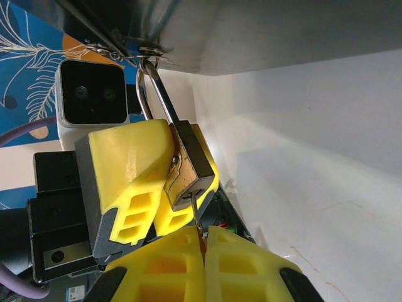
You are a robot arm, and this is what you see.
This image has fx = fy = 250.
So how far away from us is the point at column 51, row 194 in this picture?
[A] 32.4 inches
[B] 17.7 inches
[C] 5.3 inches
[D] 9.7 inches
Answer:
C
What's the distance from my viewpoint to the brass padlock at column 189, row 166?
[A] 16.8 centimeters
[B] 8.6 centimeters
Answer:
B
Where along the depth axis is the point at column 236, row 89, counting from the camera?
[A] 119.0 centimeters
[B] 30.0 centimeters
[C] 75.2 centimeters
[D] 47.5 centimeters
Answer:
B
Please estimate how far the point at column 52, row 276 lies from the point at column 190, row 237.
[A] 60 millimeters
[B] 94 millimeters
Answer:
B
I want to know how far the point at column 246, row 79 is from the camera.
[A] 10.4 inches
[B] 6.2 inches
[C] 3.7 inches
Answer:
A
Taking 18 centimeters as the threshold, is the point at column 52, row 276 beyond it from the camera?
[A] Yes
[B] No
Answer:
B
